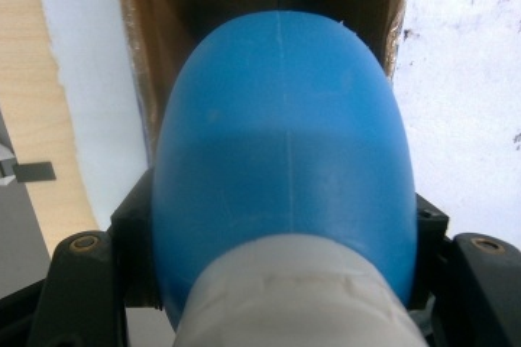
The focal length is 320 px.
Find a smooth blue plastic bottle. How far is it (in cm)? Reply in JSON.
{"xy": [282, 152], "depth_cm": 6.7}
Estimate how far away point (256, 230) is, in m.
0.07
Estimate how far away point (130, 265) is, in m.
0.08
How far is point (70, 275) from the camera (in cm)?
6.2
